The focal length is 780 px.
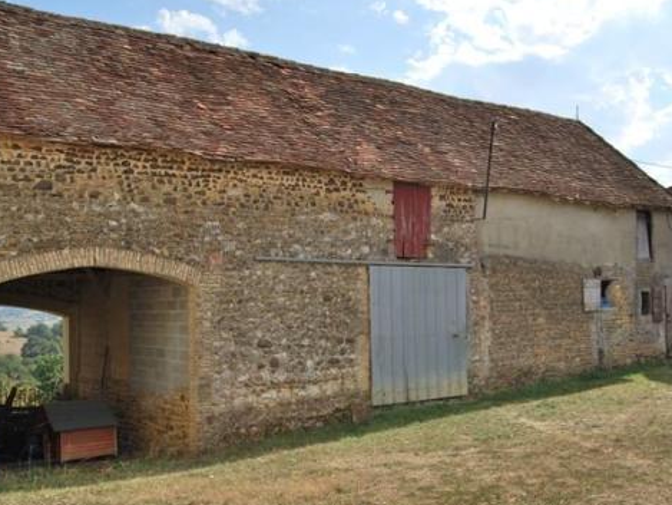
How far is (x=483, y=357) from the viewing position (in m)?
13.4

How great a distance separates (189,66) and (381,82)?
14.3 feet

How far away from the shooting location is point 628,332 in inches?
631

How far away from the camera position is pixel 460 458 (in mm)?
8941

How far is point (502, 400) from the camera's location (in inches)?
504

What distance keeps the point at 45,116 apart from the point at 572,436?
299 inches

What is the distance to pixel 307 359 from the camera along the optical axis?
36.9ft

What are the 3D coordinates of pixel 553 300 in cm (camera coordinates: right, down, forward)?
(415, 91, 1458)

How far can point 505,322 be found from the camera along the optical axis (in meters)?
13.7

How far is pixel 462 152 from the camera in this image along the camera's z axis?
1419cm

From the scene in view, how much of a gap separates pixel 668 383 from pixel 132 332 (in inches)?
364

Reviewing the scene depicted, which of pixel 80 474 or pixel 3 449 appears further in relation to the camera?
pixel 3 449

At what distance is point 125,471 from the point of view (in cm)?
942

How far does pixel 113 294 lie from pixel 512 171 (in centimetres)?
738

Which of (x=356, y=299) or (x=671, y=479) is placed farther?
(x=356, y=299)

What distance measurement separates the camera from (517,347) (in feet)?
45.6

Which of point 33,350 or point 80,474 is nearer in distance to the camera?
point 80,474

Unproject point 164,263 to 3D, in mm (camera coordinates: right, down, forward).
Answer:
(-2178, 139, 10050)

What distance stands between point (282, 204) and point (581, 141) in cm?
953

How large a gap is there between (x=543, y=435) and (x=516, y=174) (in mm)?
5938

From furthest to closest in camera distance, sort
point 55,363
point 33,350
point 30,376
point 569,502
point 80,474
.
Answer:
point 33,350 > point 30,376 > point 55,363 > point 80,474 > point 569,502

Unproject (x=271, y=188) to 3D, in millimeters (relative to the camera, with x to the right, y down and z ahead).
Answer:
(-901, -896, 11058)

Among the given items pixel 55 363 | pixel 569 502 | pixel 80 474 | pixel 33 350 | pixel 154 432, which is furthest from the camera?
pixel 33 350
